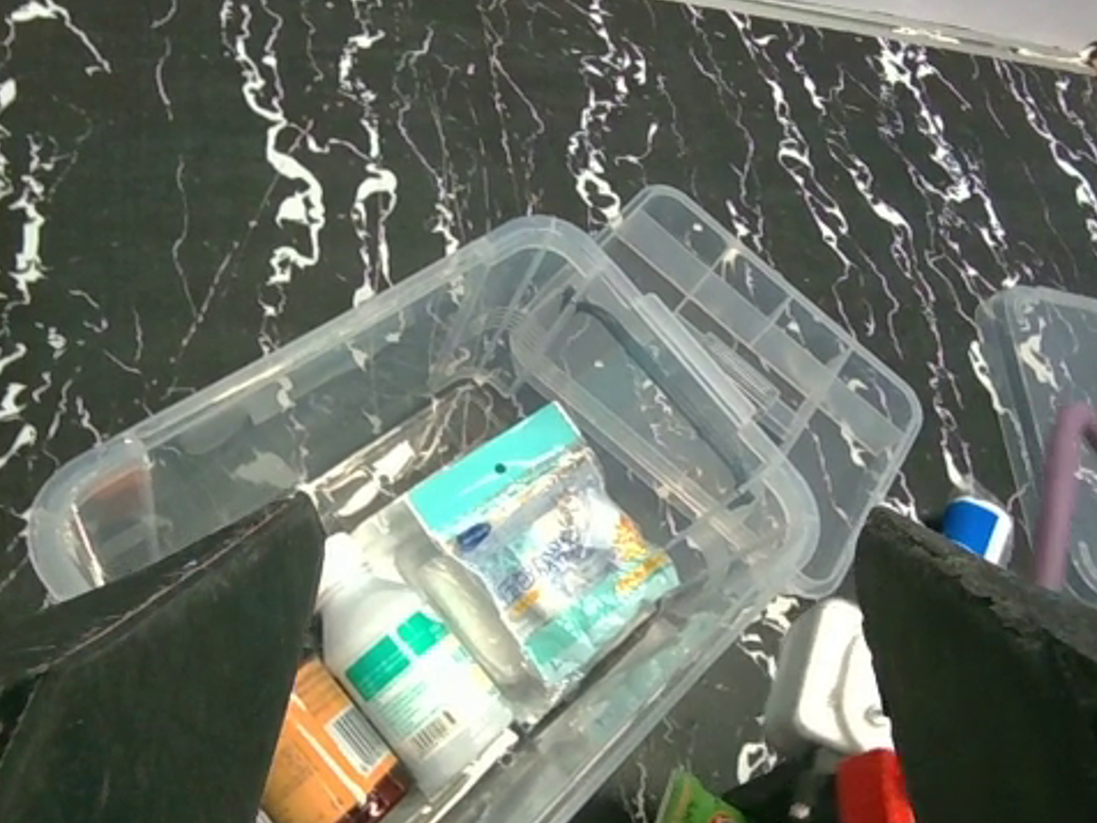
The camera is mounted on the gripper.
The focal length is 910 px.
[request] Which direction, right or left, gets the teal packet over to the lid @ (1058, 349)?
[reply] Right
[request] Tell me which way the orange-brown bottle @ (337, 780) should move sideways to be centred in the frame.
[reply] Right
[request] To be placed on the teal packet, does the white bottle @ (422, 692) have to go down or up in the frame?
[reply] Up
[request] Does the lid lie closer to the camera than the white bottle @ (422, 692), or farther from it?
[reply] Farther
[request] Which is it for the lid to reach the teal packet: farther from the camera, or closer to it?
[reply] Closer
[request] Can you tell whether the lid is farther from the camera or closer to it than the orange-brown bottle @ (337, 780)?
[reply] Farther
